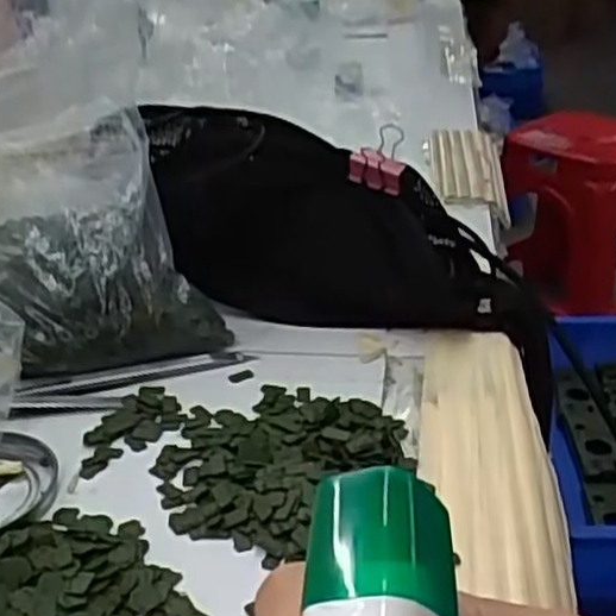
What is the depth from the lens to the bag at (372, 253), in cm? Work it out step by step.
Edges: (150, 164), (547, 334)
True size across the view ≈ 27.3 cm
Size in the image = sqrt((547 - 150)^2 + (334 - 164)^2) = 432 px
Focal length ≈ 880 px
Depth = focal length * true size / size in the image = 880 * 27.3 / 432 = 55.6 cm
